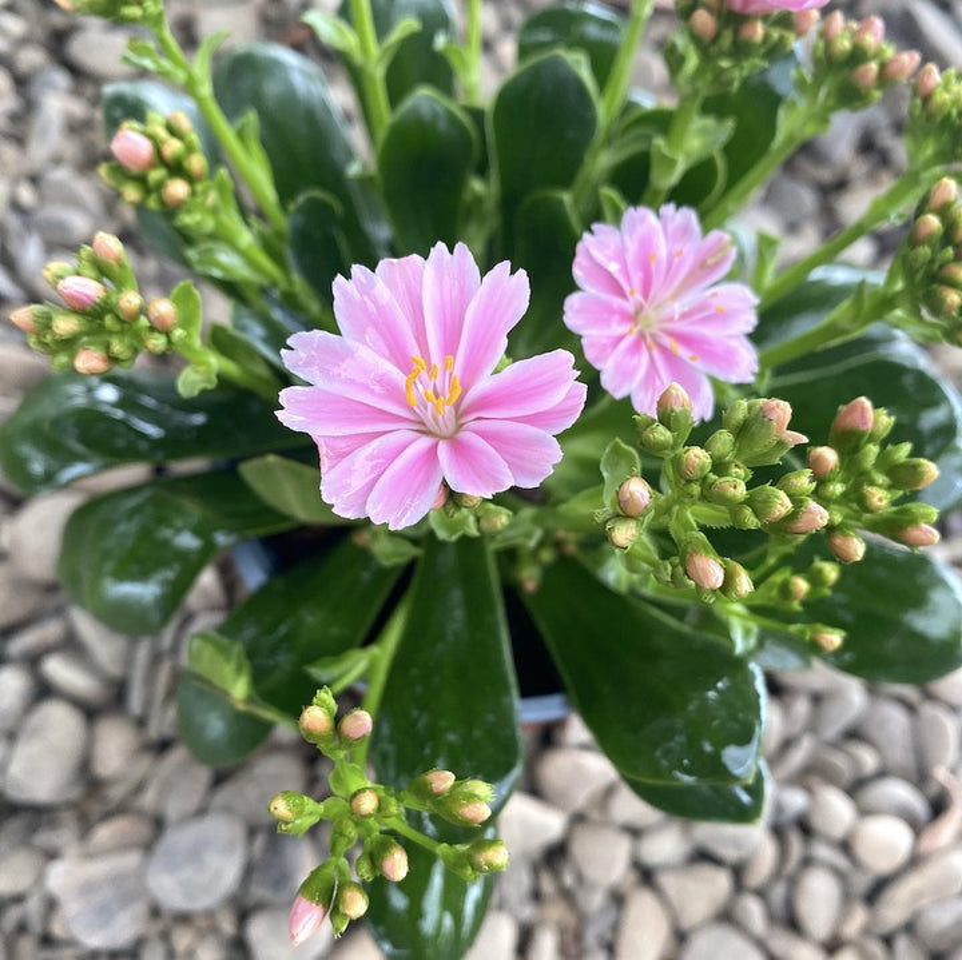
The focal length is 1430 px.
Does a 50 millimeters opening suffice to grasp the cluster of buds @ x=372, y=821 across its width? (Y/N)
Y.
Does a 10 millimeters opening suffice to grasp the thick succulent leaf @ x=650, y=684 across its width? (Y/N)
N.
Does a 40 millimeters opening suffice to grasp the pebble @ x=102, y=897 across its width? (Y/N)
Y.
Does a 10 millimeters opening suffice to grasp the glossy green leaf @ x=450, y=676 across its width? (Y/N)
N.
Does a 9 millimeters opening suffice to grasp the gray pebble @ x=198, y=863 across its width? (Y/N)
N.
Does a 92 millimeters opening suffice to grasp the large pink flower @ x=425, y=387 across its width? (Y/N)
Y.
